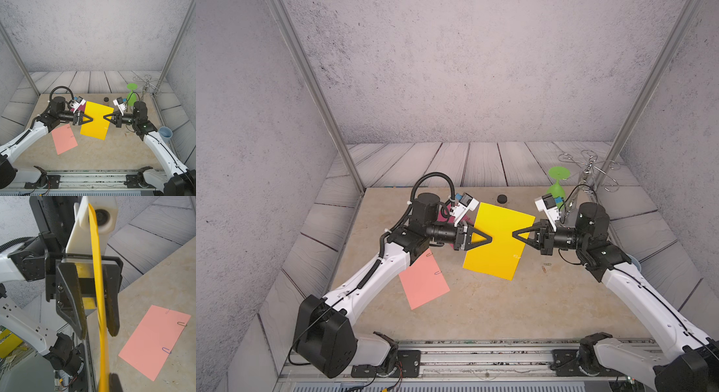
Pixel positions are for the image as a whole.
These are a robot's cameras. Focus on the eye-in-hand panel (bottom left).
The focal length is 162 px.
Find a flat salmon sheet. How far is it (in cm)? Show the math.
Location: (154, 344)
Endpoints: (135, 368), (171, 309)
Apparent size = √((171 - 135)² + (368 - 309)²) = 69 px
Actual size ≈ 19.8 cm
Depth = focal length × actual size / apparent size = 162 × 19.8 / 69 = 46.5 cm
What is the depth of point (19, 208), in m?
0.58
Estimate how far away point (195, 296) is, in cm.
49.9
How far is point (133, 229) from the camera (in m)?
0.70
